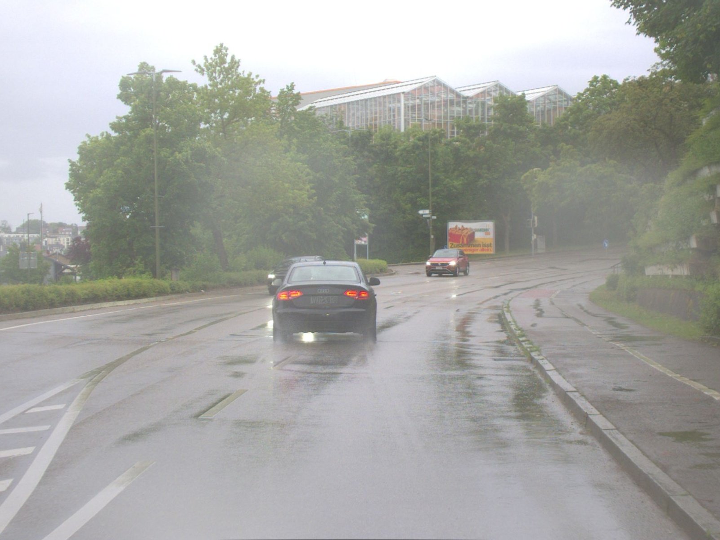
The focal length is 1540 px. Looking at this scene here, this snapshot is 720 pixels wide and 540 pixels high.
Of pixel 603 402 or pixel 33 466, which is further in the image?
pixel 603 402

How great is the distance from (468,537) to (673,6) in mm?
29483

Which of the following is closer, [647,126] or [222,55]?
[647,126]

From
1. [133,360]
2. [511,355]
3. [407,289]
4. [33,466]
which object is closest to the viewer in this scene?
[33,466]

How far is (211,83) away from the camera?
59288 millimetres

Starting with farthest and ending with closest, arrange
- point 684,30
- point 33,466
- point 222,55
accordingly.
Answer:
point 222,55 → point 684,30 → point 33,466

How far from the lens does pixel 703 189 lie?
36.2 metres

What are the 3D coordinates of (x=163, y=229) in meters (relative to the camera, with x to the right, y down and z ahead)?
(-7.41, -1.51, 57.88)

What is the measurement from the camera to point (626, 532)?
324 inches

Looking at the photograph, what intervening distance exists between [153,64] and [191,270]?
824 centimetres

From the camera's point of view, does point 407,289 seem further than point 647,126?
No

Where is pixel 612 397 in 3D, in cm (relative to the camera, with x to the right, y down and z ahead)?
(236, 118, 1445)

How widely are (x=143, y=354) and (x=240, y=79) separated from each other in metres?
43.7

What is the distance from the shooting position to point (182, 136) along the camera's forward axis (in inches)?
2320

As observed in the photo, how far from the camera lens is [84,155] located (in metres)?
58.7

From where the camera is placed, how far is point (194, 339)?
81.7 feet

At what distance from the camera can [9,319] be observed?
97.7ft

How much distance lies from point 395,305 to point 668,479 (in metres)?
18.4

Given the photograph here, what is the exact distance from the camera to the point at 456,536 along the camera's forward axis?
8.07 meters

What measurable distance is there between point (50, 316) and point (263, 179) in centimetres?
3458

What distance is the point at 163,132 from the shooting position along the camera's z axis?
5737 centimetres

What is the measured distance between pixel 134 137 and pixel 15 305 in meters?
25.9

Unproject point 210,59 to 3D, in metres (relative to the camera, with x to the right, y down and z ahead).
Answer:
(-6.19, -8.69, 63.89)
